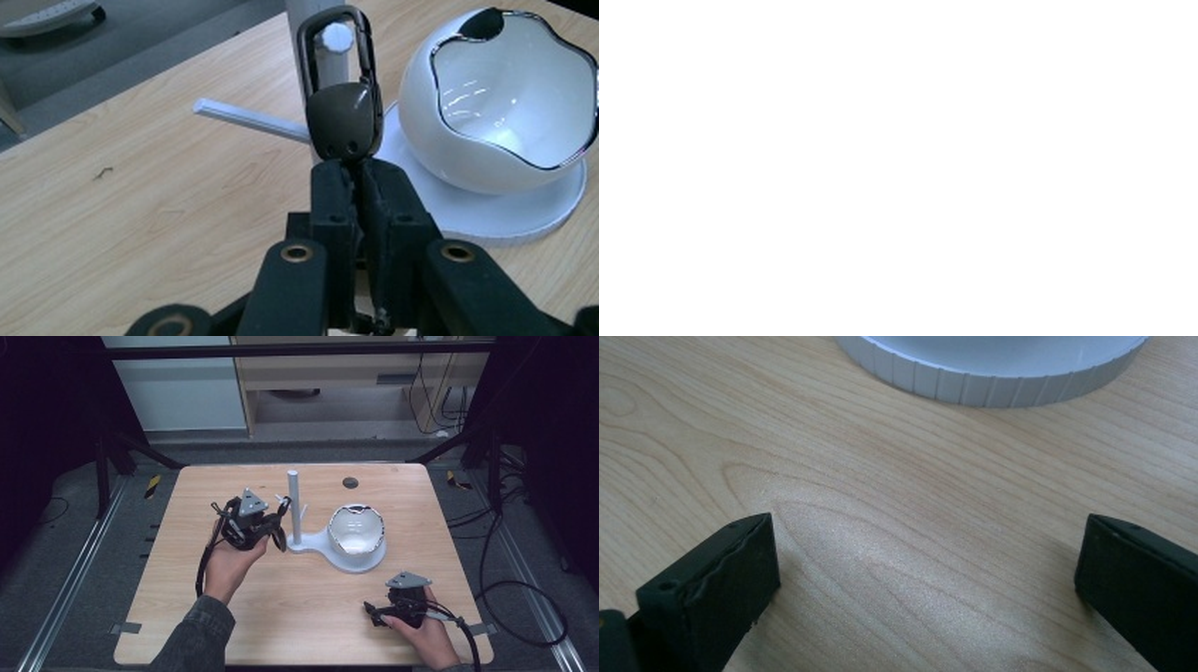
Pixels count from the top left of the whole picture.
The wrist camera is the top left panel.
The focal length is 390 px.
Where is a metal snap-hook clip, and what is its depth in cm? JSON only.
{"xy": [342, 117], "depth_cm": 11.8}
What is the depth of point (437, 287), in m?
0.07
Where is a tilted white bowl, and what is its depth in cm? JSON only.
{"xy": [511, 101], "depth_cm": 31.4}
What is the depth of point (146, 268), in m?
0.29
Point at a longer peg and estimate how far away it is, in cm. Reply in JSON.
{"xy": [249, 117], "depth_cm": 16.2}
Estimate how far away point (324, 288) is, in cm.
6.3
